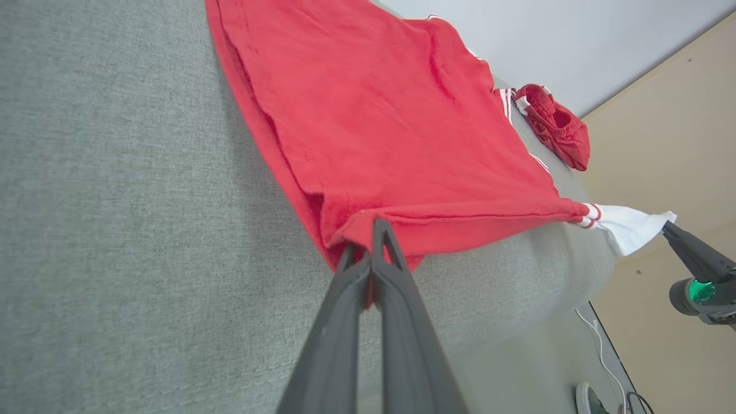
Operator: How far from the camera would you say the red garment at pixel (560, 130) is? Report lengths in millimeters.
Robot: 460 mm.
